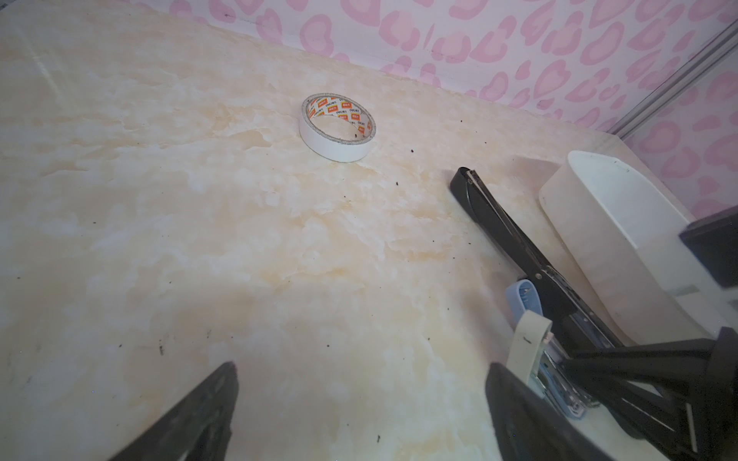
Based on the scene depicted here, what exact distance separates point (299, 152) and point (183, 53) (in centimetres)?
20.4

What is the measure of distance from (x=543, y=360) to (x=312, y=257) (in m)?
0.220

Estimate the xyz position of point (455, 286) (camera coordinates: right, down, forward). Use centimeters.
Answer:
(9.6, 5.3, 25.7)

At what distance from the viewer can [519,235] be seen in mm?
285

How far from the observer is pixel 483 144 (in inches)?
16.85

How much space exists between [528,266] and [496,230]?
0.048 metres

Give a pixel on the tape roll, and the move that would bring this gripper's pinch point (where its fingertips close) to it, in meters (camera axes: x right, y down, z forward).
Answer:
(337, 128), offset (-0.028, -0.175, 0.243)

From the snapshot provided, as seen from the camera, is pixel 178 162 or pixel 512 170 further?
pixel 512 170

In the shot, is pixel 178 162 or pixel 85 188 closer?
pixel 85 188

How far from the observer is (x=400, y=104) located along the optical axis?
0.416m

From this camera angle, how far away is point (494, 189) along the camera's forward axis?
367 millimetres

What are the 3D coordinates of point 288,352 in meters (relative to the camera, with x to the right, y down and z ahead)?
(-0.050, 0.081, 0.184)

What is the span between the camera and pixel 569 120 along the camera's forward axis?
64.1 centimetres

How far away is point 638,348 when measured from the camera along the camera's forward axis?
0.185 meters

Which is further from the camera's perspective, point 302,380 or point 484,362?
point 484,362

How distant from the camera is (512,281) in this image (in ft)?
0.931

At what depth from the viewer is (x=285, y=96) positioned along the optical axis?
34.0 cm

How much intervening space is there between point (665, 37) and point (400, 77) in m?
0.543
